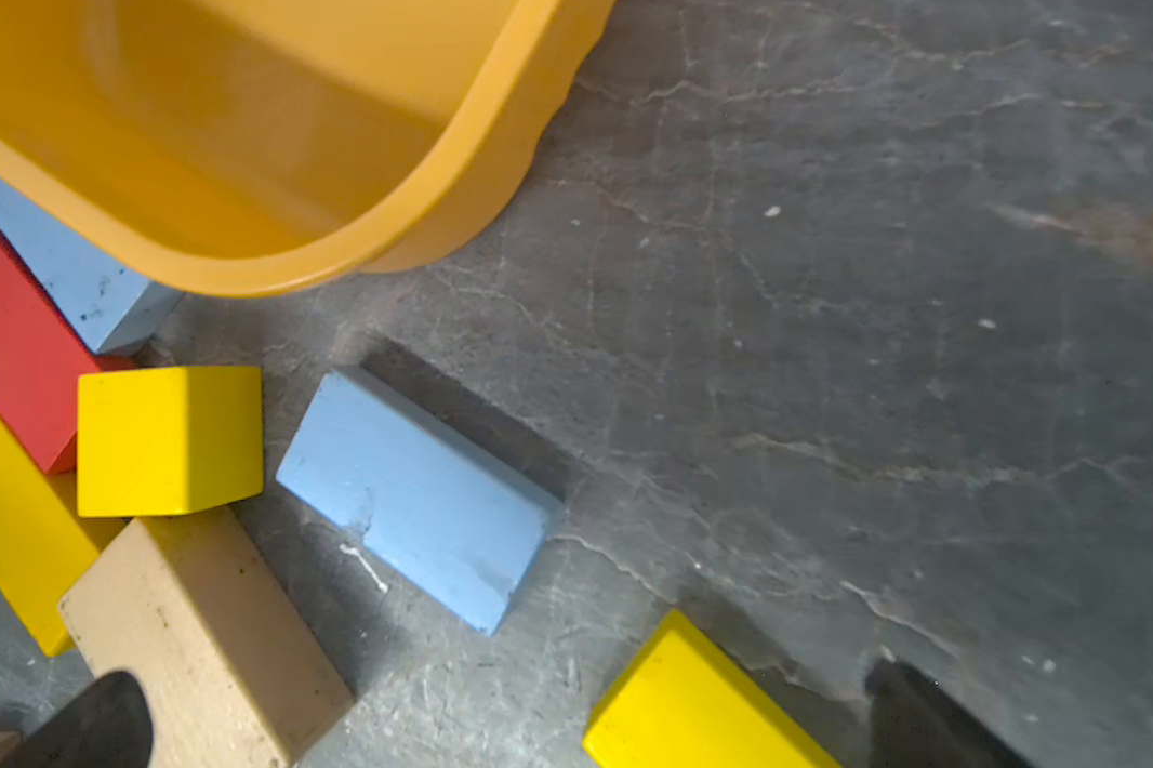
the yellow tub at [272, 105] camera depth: 19 cm.
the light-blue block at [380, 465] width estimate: 3 cm.
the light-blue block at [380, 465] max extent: 6 cm.
